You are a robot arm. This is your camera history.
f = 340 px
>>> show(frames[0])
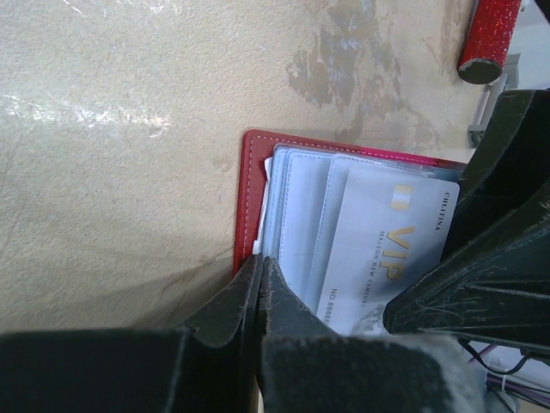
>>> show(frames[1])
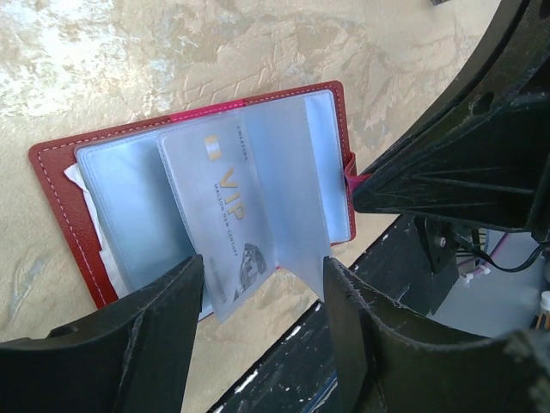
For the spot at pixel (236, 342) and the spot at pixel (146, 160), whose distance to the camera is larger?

the spot at pixel (236, 342)

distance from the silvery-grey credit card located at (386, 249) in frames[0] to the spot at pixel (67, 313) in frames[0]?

roughly 127 millimeters

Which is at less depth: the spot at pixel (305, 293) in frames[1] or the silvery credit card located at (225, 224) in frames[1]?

the silvery credit card located at (225, 224) in frames[1]

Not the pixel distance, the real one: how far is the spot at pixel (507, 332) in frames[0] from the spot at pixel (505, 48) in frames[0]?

roughly 300 millimeters

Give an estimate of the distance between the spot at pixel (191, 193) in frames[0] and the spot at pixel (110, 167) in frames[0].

roughly 30 millimeters

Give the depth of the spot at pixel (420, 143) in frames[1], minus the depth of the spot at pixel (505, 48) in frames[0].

-170 millimeters

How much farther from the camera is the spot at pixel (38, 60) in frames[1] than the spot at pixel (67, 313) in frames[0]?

28 millimeters

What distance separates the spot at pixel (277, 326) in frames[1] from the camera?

roughly 218 millimeters

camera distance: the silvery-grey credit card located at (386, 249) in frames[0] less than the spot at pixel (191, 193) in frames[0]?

no

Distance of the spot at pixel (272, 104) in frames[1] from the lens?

roughly 155 millimeters

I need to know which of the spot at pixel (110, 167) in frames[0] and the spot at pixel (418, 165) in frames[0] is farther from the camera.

the spot at pixel (418, 165) in frames[0]

